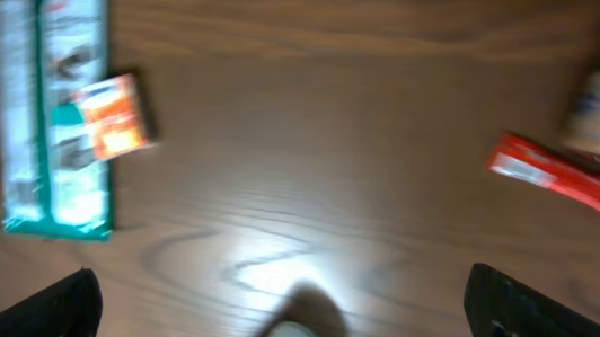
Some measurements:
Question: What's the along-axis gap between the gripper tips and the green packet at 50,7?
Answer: 34.0 centimeters.

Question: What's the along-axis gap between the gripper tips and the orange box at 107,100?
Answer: 27.2 centimeters.

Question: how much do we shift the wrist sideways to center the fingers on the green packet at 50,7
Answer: 23.9 centimeters to the left.

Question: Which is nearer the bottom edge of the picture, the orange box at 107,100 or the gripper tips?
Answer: The gripper tips.

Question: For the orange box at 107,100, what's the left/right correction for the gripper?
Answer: 16.4 centimeters to the left.

